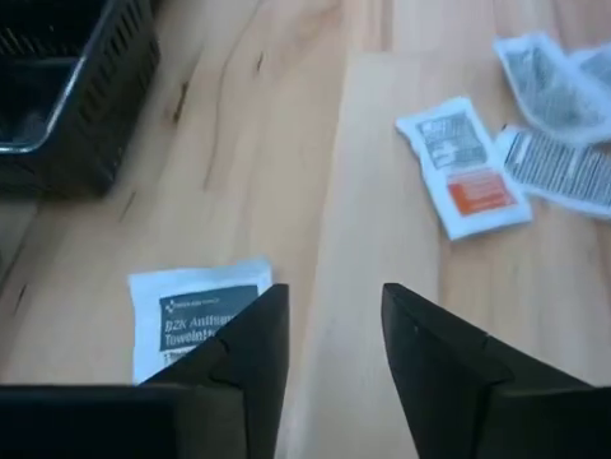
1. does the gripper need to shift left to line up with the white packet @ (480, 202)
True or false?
false
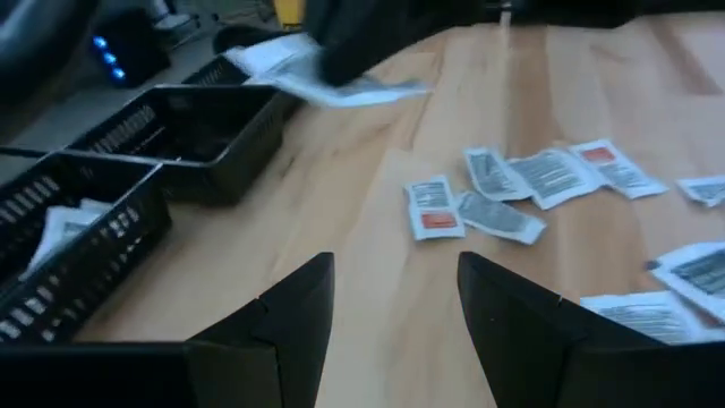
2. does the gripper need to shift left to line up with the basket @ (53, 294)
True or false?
true
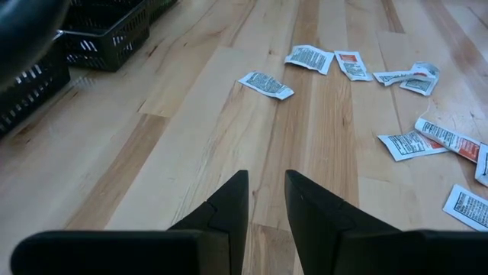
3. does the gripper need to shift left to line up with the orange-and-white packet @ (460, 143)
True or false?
false
